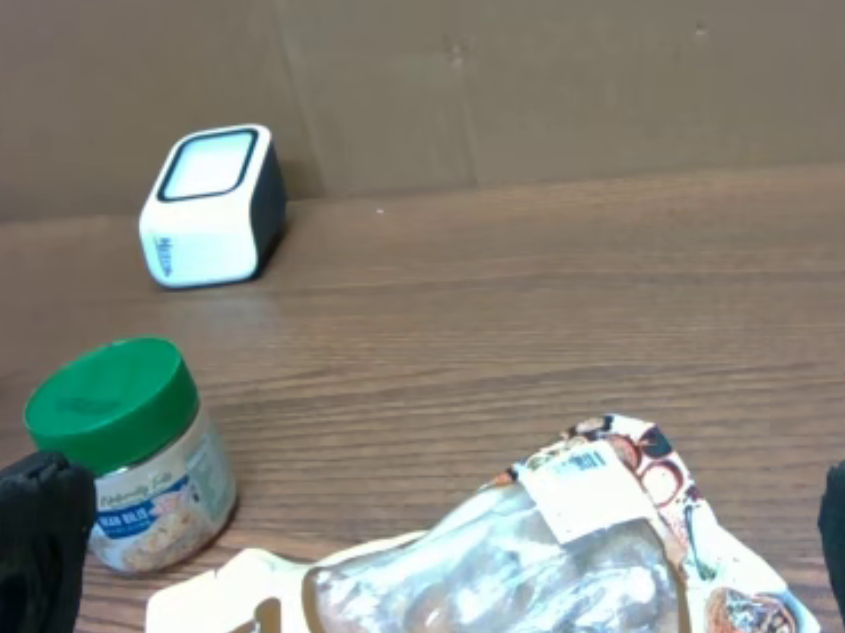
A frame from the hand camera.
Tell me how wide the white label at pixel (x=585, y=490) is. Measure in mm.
38 millimetres
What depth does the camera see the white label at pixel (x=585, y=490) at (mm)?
284 millimetres
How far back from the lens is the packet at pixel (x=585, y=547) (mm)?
261 millimetres
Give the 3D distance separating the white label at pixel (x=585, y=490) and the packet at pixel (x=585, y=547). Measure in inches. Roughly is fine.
1 inch
